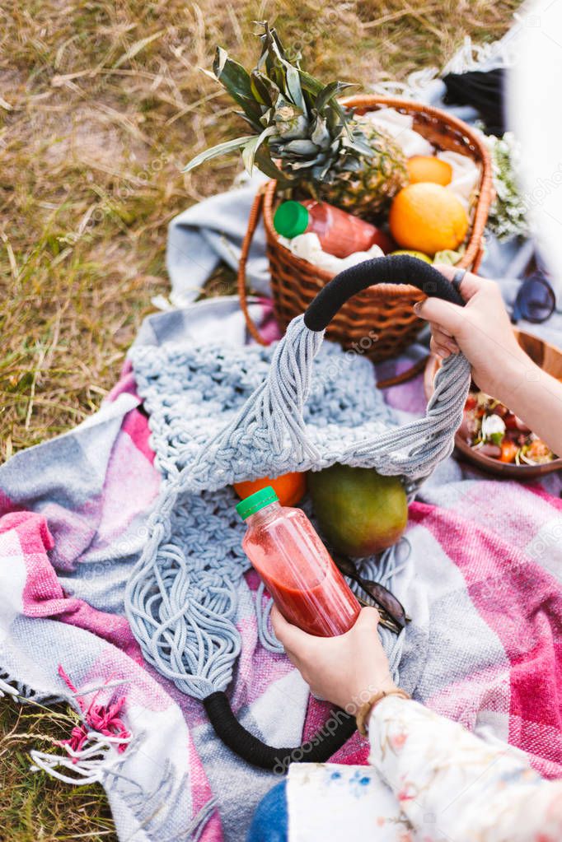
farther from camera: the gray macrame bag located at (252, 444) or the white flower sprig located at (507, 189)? the white flower sprig
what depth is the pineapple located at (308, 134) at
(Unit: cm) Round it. 110 centimetres
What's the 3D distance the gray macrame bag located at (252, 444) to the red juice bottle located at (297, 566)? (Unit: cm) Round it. 13 centimetres
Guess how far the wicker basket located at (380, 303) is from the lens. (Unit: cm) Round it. 115 centimetres
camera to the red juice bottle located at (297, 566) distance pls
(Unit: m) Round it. 1.00 metres
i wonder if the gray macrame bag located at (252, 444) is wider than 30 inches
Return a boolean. false
